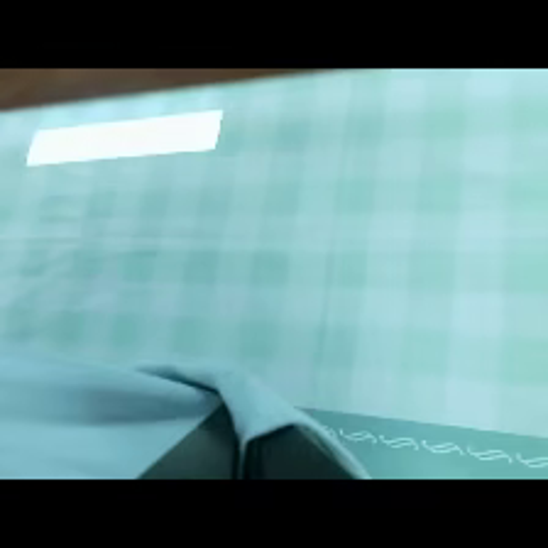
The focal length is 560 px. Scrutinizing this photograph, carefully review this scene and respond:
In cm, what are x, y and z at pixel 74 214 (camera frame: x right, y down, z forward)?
(-20.1, -11.2, 69.1)

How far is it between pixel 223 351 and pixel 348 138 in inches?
10.07

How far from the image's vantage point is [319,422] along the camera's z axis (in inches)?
19.97

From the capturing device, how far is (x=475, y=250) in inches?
19.71

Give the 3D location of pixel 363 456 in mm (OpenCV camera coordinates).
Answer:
(108, 131, 482)

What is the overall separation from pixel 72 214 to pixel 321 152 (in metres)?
0.31

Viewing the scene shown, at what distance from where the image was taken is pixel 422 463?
462 mm

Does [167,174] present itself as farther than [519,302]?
Yes

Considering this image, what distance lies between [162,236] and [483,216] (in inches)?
13.05

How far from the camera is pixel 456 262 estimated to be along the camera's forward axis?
505mm

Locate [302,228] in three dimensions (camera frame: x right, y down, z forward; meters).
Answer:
(0.066, -0.077, 0.573)

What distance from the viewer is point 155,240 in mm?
636

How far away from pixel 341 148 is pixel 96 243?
30.1cm

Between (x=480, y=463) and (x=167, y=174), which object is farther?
(x=167, y=174)

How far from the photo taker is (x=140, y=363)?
598mm

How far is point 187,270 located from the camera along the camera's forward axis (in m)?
0.61

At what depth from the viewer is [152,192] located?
0.66 meters

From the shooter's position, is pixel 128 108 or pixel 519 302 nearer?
pixel 519 302

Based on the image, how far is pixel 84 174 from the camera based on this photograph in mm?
706

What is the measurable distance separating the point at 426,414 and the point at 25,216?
54.0 cm
